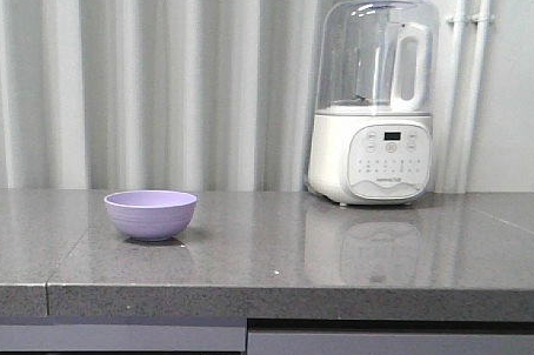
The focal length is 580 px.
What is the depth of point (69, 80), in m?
1.196
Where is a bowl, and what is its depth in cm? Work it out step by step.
Location: (152, 215)
Edges: (109, 215), (192, 215)
Size in pixels = 192 - 109 = 83 px
Physical size ≈ 11.3 cm
Distance from the camera = focal length · physical size / size in pixels = 580 · 11.3 / 83 = 79.0 cm
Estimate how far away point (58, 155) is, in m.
1.261
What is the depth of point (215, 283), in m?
0.652
